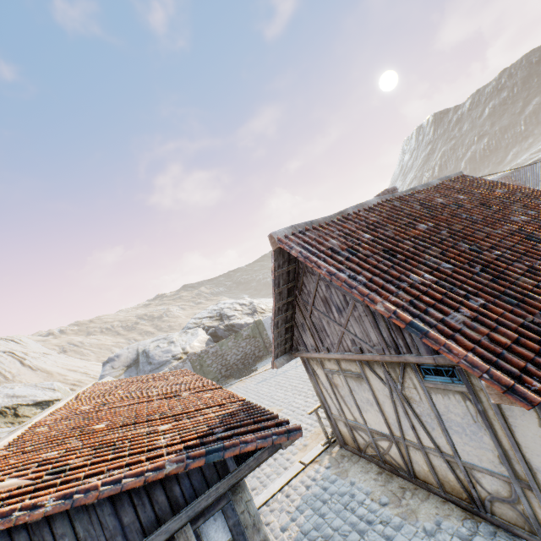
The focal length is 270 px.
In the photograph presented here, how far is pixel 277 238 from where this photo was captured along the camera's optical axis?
212 inches

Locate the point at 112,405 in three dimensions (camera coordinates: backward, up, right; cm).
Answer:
(-689, -343, -404)

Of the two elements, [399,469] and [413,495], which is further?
[399,469]

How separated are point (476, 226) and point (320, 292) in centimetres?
357

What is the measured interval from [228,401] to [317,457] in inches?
163

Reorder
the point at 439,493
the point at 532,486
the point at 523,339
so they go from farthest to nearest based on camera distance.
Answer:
the point at 439,493, the point at 532,486, the point at 523,339

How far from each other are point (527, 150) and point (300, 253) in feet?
355

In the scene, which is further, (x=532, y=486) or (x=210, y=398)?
(x=210, y=398)

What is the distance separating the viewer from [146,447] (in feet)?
12.0

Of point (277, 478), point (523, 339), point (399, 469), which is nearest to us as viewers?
point (523, 339)

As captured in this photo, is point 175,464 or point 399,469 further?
point 399,469

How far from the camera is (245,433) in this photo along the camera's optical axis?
12.7ft

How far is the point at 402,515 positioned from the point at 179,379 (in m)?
8.01

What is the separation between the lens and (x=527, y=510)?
3906 mm

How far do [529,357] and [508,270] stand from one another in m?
2.03

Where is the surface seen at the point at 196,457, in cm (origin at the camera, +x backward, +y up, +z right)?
(-326, -225, -89)

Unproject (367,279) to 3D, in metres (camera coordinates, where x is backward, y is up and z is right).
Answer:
(-4.28, -0.14, 1.53)

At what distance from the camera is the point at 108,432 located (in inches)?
185

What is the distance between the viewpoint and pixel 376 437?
252 inches

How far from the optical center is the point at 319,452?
8.06 m

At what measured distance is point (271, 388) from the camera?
15.4 metres

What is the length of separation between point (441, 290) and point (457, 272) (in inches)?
28.3

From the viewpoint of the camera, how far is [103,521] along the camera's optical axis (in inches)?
111
